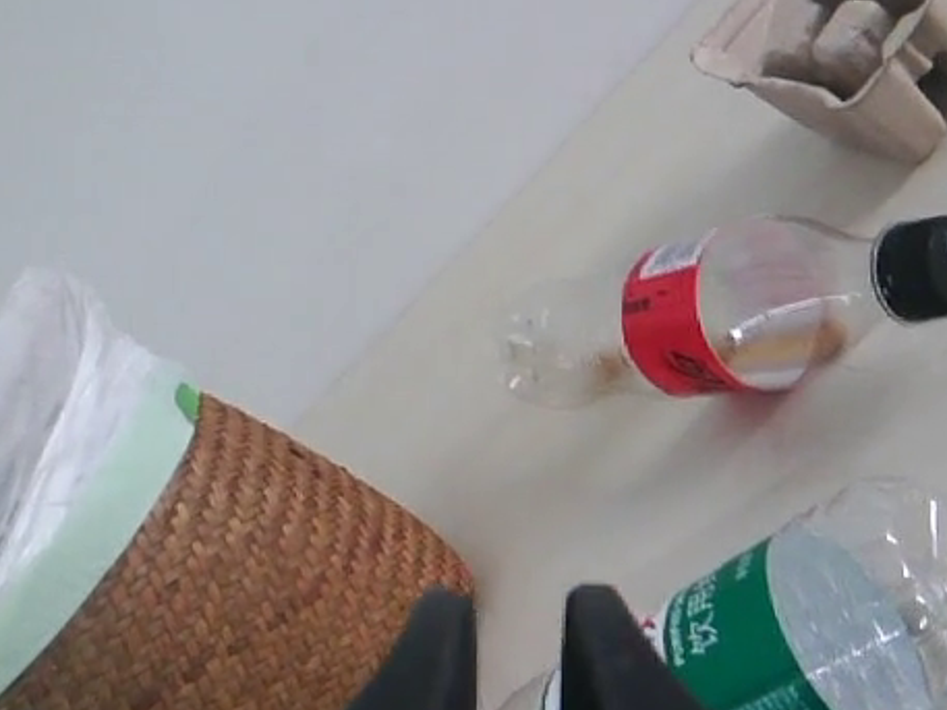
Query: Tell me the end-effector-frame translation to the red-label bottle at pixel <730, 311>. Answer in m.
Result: Right: 0.078 m, down: 0.028 m, forward: 0.245 m
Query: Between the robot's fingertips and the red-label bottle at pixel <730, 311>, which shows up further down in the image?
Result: The robot's fingertips
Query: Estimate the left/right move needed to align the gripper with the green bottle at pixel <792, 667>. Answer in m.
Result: Right: 0.070 m
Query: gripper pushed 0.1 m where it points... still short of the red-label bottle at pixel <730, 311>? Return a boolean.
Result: True
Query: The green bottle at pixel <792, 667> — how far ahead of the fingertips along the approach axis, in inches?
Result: 4.4 in
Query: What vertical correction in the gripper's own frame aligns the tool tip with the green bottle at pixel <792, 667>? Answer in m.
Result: Down: 0.082 m
